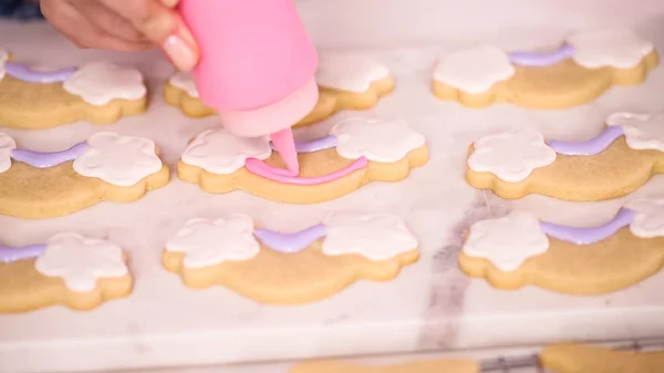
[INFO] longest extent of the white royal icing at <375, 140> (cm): 3.8
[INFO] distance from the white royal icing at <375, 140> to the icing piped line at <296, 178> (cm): 3.9
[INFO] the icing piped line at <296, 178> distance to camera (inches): 18.5
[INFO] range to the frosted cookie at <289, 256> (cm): 44.5
